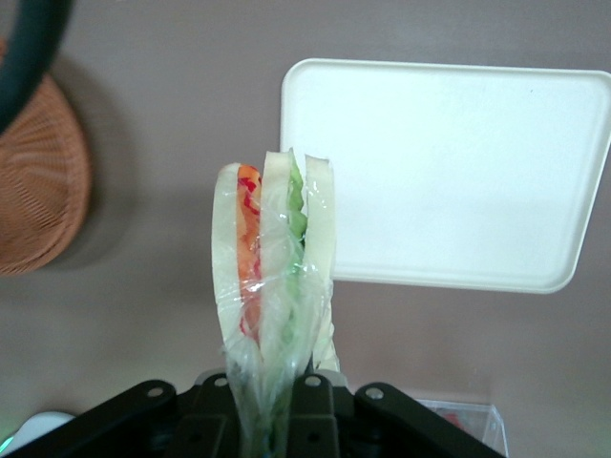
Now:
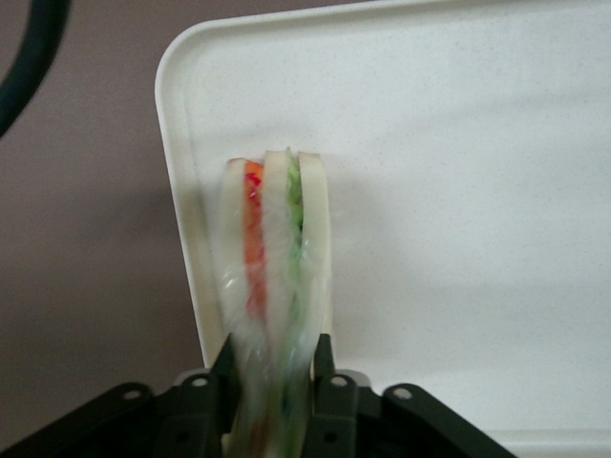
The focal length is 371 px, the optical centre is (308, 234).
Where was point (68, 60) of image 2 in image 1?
[241, 65]
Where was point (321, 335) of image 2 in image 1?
on the gripper
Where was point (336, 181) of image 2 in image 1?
[354, 137]
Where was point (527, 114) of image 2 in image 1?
[439, 119]
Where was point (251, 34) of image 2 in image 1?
[327, 67]
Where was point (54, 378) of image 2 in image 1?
[195, 222]
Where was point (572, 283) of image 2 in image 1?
[452, 198]
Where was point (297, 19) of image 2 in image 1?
[347, 64]
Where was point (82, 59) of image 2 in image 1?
[248, 66]
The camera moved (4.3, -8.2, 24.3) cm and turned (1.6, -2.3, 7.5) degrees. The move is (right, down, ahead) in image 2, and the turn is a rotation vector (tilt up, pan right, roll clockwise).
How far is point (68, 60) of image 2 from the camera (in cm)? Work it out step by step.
In image 1: (241, 65)
Lens distortion: small
Corrected for the turn = (241, 65) rotated by (-1.6, 2.3, -7.5) degrees = (237, 88)
Parallax in x = 237 - 68 = 169 px
Pixels from centre = 237 - 308 = -71 px
Depth = (focal length * move right - pixels from centre * move ahead) / parallax = (371 * 4.3 - (-71) * 24.3) / 169 = (1595.3 - (-1725.3)) / 169 = 3320.6 / 169 = 19.6 cm
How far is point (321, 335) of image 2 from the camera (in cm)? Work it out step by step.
In image 1: it moves with the camera, so can't triangulate
Depth by eye: about 15.4 cm
